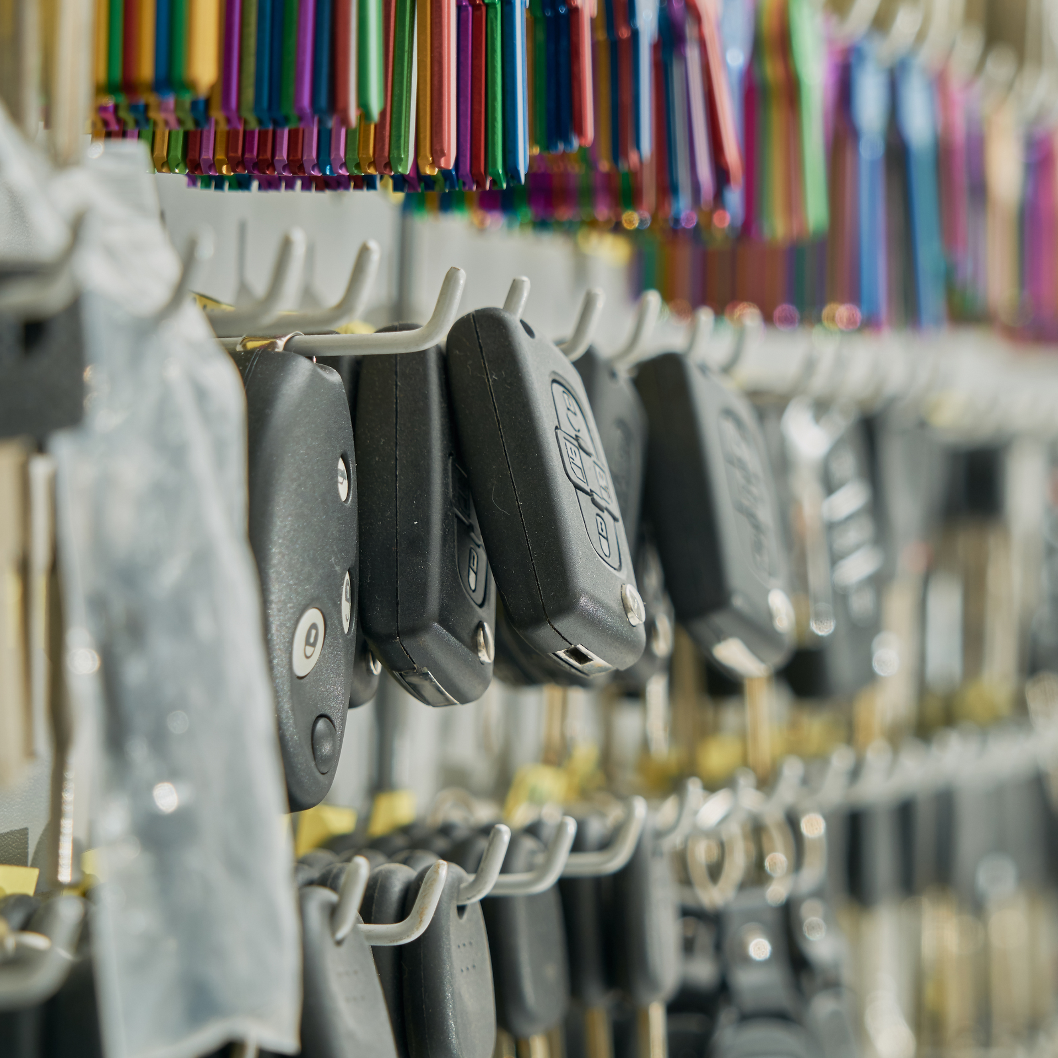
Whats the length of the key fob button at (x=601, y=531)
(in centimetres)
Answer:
approx. 1.4 centimeters
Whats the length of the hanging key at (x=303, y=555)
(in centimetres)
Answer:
approx. 7.2 centimeters
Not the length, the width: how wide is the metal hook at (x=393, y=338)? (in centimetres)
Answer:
approx. 0.3 centimeters
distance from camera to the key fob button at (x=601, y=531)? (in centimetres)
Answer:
approx. 29.3 centimeters
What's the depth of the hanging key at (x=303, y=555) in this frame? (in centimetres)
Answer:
approx. 26.3 centimeters
